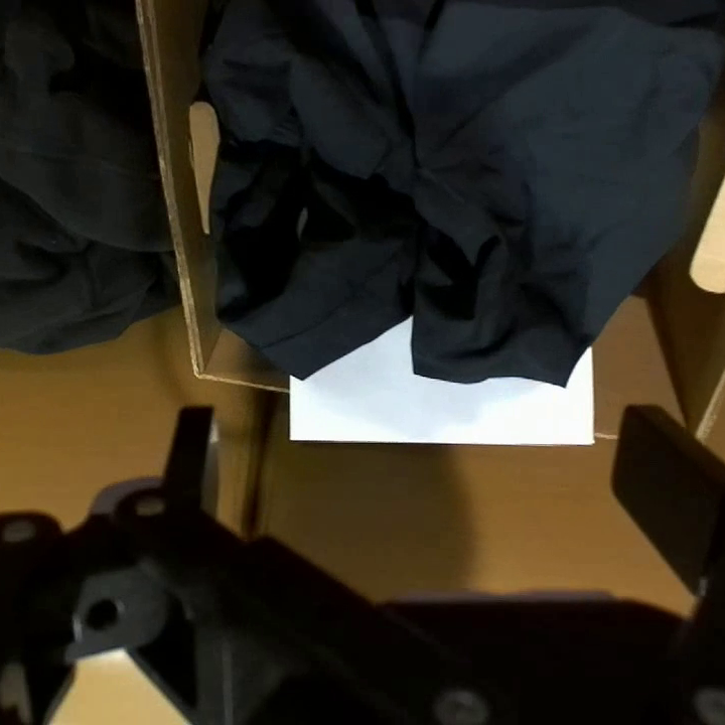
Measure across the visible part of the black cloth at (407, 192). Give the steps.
Physical size ≈ 32.7 cm
Edges: (212, 192), (687, 192)
Apparent size = 687 − 212 = 475 px
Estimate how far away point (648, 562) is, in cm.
52.3
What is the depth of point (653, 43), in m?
0.425
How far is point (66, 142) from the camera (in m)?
0.528
